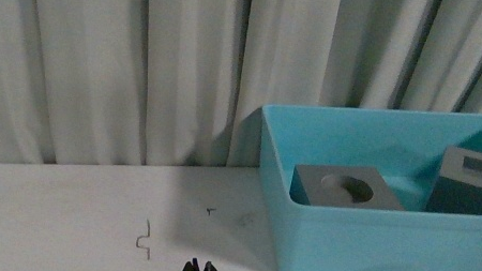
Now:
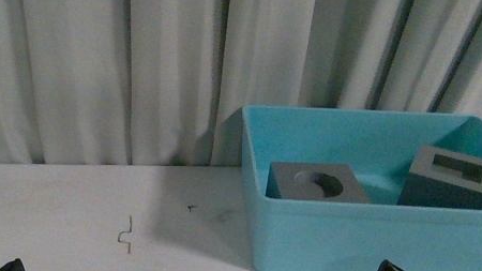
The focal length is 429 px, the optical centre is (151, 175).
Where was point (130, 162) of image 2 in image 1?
[144, 162]
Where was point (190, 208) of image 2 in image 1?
[209, 211]
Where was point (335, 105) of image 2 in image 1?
[358, 104]
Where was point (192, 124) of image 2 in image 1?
[209, 124]
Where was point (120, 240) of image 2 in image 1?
[138, 245]
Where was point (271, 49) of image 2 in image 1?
[294, 47]
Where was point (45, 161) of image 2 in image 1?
[56, 160]
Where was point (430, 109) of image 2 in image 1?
[455, 109]
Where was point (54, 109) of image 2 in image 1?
[66, 108]
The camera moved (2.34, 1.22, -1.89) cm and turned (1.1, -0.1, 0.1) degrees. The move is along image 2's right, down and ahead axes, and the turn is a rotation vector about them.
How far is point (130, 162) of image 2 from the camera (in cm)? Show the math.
Same point in image 1: (144, 162)
Lens distortion: small
Corrected for the turn = (144, 162) rotated by (-1.1, 0.1, -0.1) degrees = (145, 170)
Disparity in x = 145 - 130 = 15 px
Pixels from centre = 145 - 151 = -6 px
Depth = (focal length · move right - pixels from centre · move ahead) / disparity = (429 · 2.34 - (-6) · (-1.89)) / 15 = (1003.86 - 11.34) / 15 = 992.52 / 15 = 66.2 cm
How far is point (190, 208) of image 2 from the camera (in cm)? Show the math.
Same point in image 1: (209, 211)
Lens distortion: small
Corrected for the turn = (209, 211) rotated by (-1.1, 0.1, -0.1) degrees = (210, 219)
Disparity in x = 210 - 190 = 20 px
Pixels from centre = 210 - 151 = 59 px
Depth = (focal length · move right - pixels from centre · move ahead) / disparity = (429 · 2.34 - 59 · (-1.89)) / 20 = (1003.86 - (-111.51)) / 20 = 1115.37 / 20 = 55.8 cm
